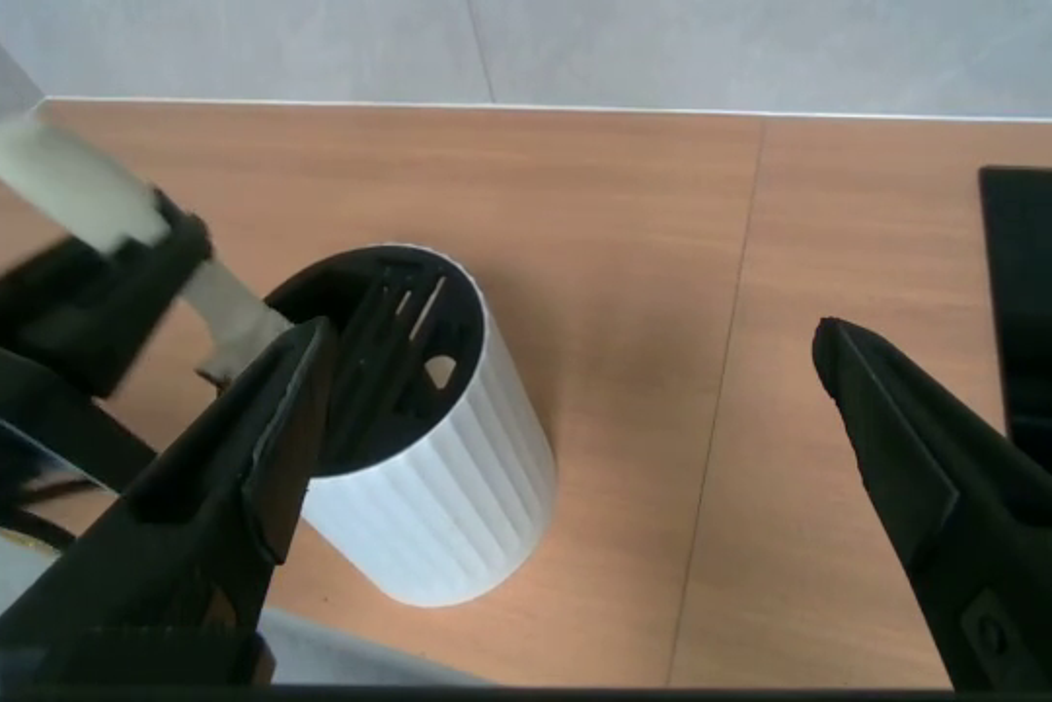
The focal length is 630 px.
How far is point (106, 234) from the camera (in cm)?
25.2
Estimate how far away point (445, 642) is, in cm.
42.9
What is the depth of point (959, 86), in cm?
58.2
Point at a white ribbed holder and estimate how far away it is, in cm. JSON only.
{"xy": [439, 478], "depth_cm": 32.4}
